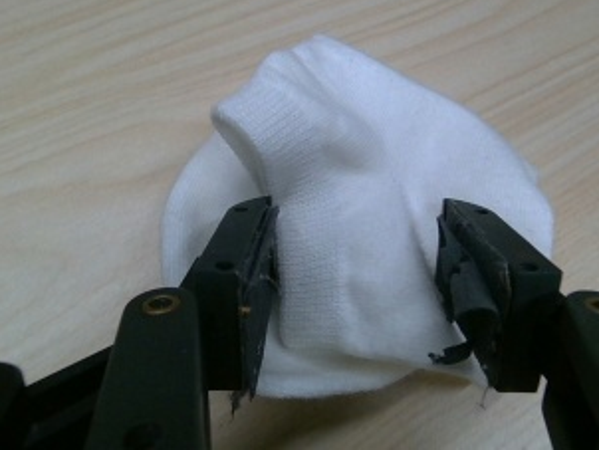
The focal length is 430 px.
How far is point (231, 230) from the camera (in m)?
0.08
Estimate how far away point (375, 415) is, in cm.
9.8
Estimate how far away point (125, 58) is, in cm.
13.8
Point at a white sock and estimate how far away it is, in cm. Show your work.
Pixel: (358, 147)
Opposite edges: (268, 394), (430, 91)
Span in pixels = √((430 - 268)² + (394 - 91)²) = 344 px
True span ≈ 8.3 cm
Distance = focal length · true span / span in pixels = 430 · 8.3 / 344 = 10.4 cm
